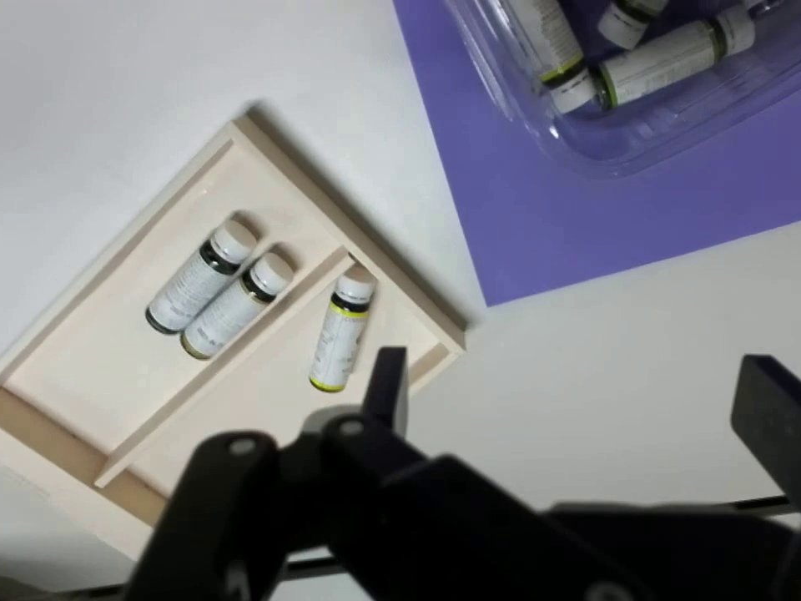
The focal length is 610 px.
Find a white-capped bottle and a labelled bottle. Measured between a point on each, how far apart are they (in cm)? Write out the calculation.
White-capped bottle: at (240, 303), depth ≈ 35.6 cm
Labelled bottle: at (207, 272), depth ≈ 34.8 cm
Offset across the image ≈ 2.4 cm
Depth offset = 35.6 − 34.8 = 0.8 cm
Straight-line distance = √(offset across the image² + depth offset²) = √(2.4² + 0.8²) = 2.5 cm
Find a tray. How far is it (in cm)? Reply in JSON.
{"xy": [92, 410], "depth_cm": 40.4}
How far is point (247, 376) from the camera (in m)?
0.393
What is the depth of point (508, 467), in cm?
43.8
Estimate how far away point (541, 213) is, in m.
0.356
